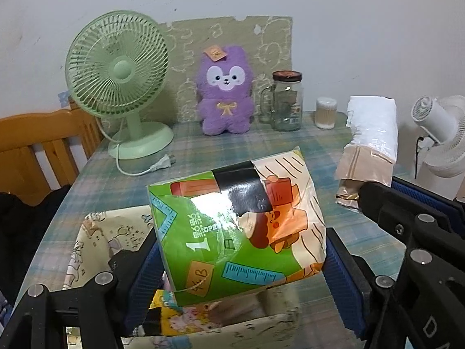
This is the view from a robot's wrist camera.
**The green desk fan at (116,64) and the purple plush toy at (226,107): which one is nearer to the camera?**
The green desk fan.

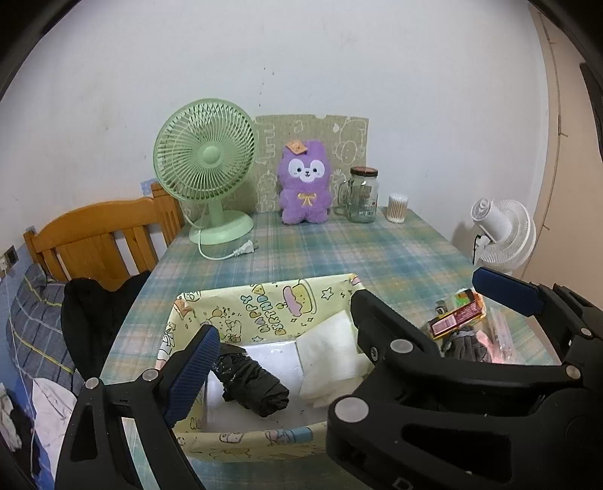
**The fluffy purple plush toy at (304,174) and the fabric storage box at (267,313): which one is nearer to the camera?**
The fabric storage box.

